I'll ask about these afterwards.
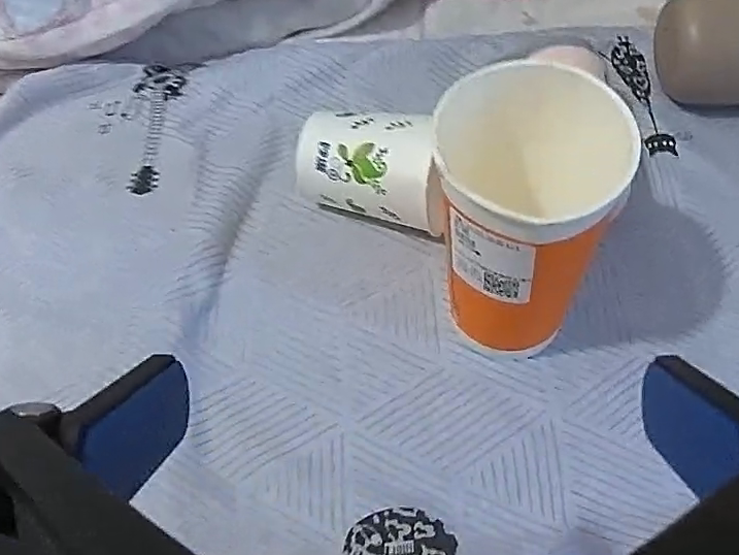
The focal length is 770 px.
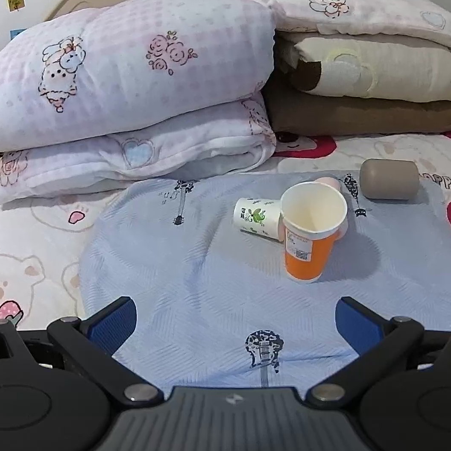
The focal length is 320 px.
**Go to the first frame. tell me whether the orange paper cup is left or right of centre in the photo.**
Right

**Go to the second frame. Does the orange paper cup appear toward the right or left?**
Right

